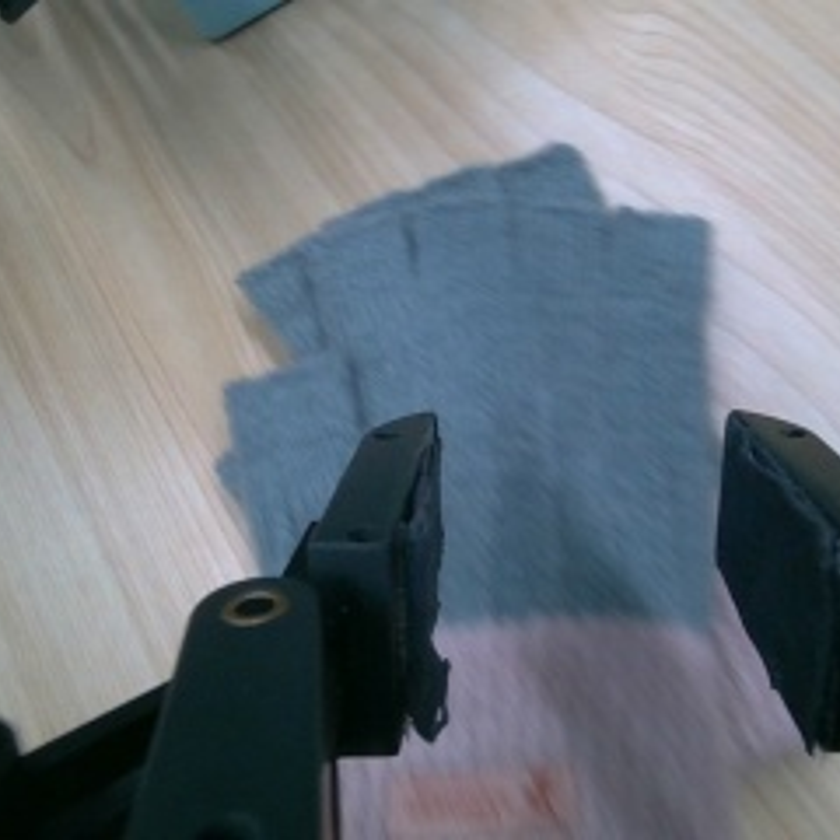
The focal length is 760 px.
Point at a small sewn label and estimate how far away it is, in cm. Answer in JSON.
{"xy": [463, 806], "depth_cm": 15.1}
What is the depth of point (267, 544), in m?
0.165
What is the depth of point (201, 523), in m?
0.175
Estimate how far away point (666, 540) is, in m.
0.162
